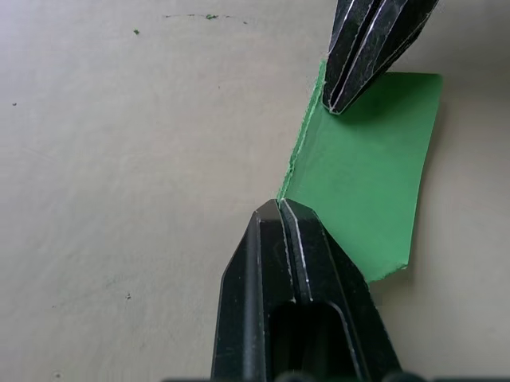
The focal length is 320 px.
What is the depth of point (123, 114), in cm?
11.6
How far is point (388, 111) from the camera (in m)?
0.119
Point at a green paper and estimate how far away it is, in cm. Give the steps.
Location: (356, 162)
Opposite edges: (291, 156), (419, 181)
Size in pixels = sqrt((419 - 291)**2 + (181 - 156)**2) = 130 px
Real size ~ 4.6 cm
Distance = focal length * real size / size in pixels = 320 * 4.6 / 130 = 11.3 cm
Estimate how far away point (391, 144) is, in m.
0.114
